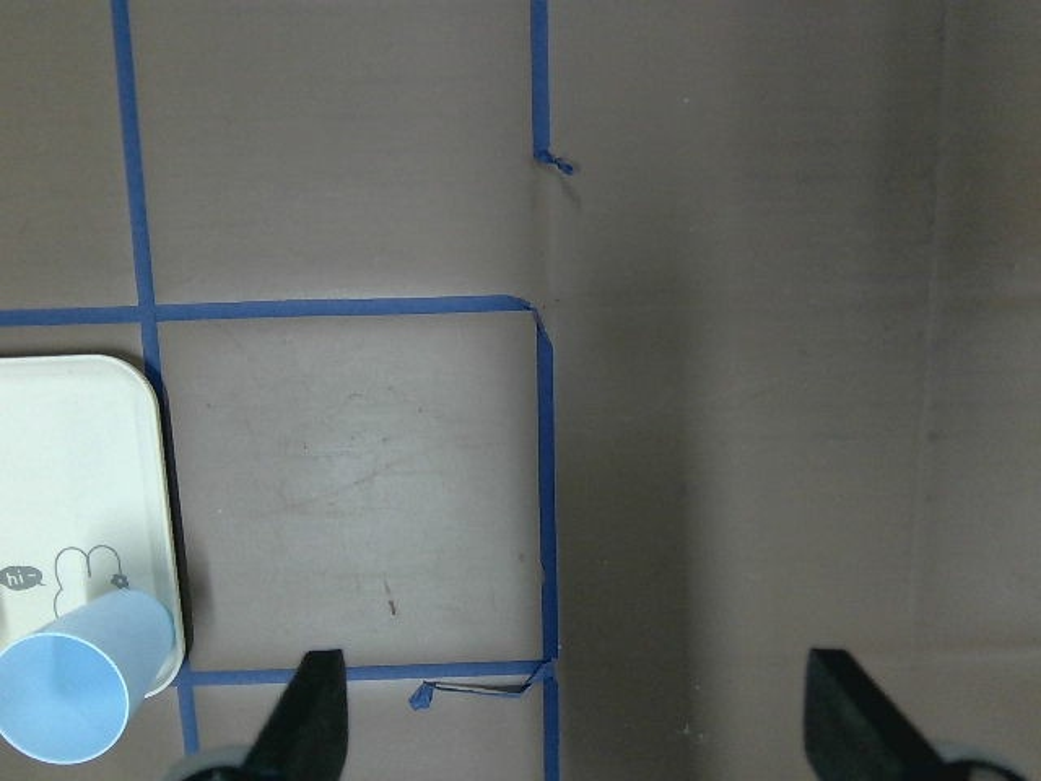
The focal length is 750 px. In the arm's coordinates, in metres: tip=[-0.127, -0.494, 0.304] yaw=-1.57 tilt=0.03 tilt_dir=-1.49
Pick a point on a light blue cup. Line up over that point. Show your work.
Light blue cup: at (77, 676)
Going straight down, the gripper lands at: (535, 430)
Error right in the picture ≈ -0.284 m
Error up in the picture ≈ -0.143 m
Picture right, in the arm's axes = (cos(yaw), sin(yaw)) = (cos(-1.57), sin(-1.57)) = (0.001, -1.000)
Picture up, in the arm's axes = (-sin(yaw), cos(yaw)) = (1.000, 0.001)
Move = error right * picture right + error up * picture up = -0.284 * (0.001, -1.000) + (-0.143) * (1.000, 0.001) = (-0.143, 0.284) m
New position = tip + move = (-0.127, -0.494) + (-0.143, 0.284) = (-0.270, -0.210) m
Length of the move = sqrt((-0.143)^2 + 0.284^2) = 0.318 m
Already lined up (within 0.02 m)? 0.318 >= 0.02, so no
